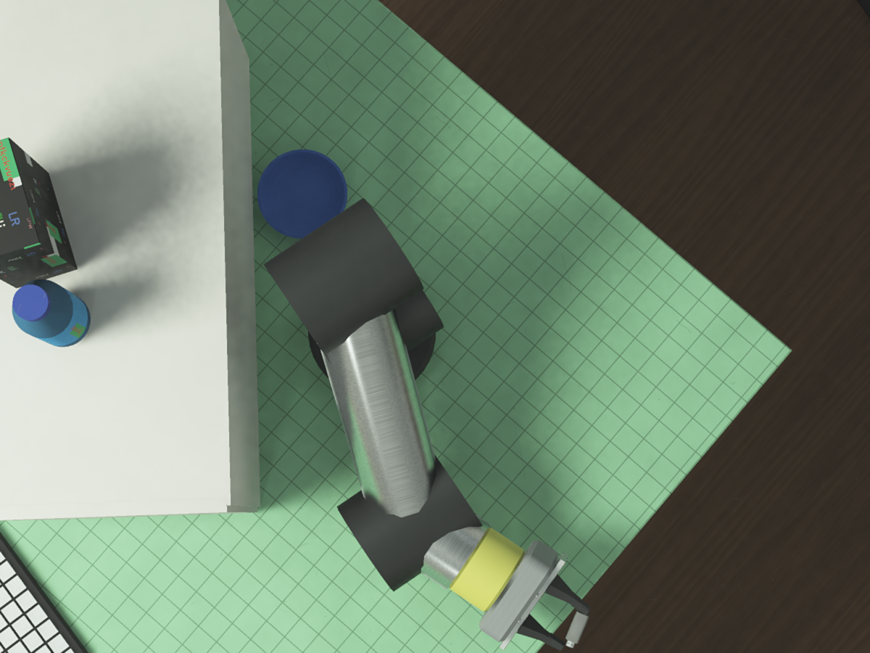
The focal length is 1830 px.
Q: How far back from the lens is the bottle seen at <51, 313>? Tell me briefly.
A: The camera is 1.55 meters from the bottle seen at <51, 313>.
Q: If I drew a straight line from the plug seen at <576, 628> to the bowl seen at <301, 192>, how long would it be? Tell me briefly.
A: Around 0.55 meters, point to point.
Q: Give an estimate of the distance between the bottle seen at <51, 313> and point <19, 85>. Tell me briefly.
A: That's roughly 0.26 meters.
